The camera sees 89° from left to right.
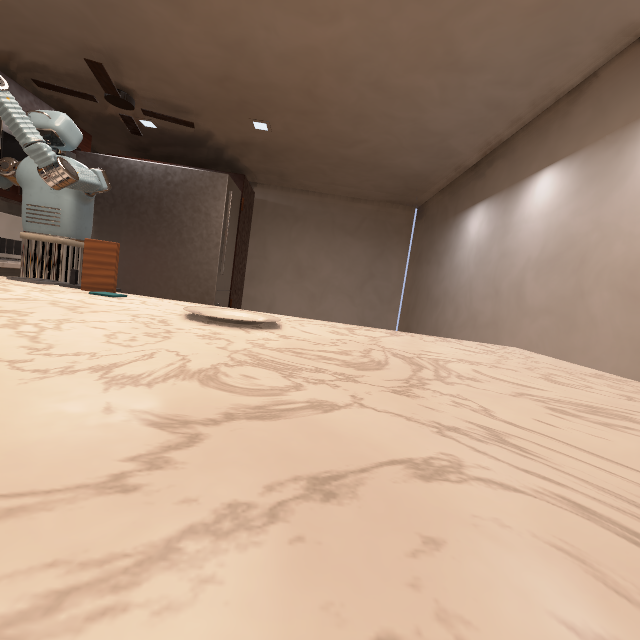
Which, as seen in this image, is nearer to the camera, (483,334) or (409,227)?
(483,334)

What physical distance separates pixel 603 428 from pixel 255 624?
1.475 feet

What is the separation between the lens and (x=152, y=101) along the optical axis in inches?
131.87

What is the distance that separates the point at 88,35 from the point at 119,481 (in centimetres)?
365.2

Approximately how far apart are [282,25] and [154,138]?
9.657 feet

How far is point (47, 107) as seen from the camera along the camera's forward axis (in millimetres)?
3477

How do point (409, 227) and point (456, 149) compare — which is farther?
point (409, 227)

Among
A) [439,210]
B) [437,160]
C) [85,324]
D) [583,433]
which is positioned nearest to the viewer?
[583,433]

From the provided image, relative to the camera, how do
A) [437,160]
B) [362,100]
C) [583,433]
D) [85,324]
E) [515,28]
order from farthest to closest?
[437,160] → [362,100] → [515,28] → [85,324] → [583,433]

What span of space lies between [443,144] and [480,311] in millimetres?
1778

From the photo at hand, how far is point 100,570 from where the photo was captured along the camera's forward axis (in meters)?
0.119

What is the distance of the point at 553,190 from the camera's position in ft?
7.814

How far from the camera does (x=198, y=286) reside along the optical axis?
3.910 meters

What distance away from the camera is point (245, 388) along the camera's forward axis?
0.344 metres

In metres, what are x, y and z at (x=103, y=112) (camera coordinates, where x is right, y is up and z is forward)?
(-2.499, 2.395, 3.755)

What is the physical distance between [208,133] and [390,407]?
14.746ft

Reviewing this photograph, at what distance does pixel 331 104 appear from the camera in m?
2.951

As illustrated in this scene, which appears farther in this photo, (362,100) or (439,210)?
(439,210)

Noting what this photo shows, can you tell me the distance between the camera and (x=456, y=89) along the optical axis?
2514 millimetres

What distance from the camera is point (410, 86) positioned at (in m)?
2.555

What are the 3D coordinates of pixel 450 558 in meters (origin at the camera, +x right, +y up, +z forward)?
(0.060, -0.109, 0.149)

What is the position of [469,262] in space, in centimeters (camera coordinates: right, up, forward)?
(161.7, 62.2, 351.8)

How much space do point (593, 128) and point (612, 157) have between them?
32.2 centimetres
